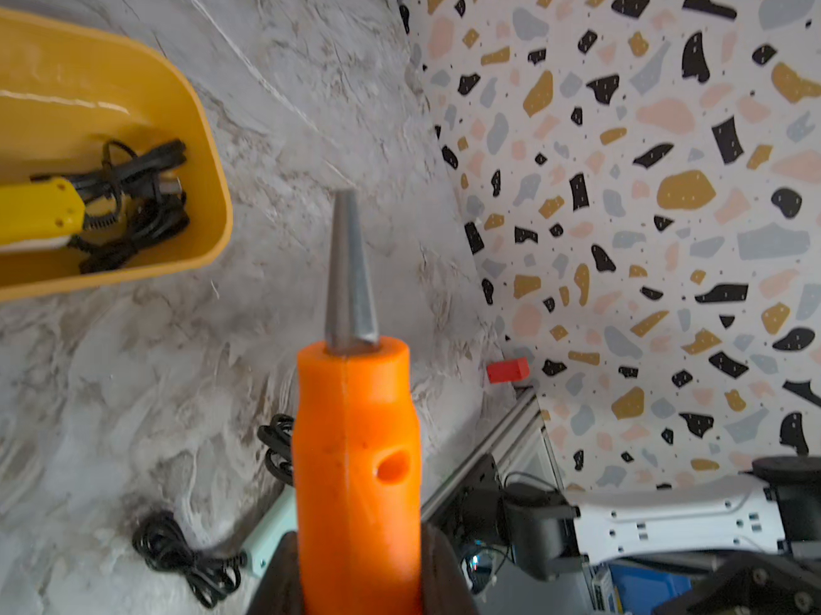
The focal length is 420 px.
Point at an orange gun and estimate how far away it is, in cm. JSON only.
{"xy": [357, 436], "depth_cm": 6.3}
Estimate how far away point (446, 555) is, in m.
0.073
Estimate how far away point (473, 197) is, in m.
0.791
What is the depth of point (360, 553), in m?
0.064
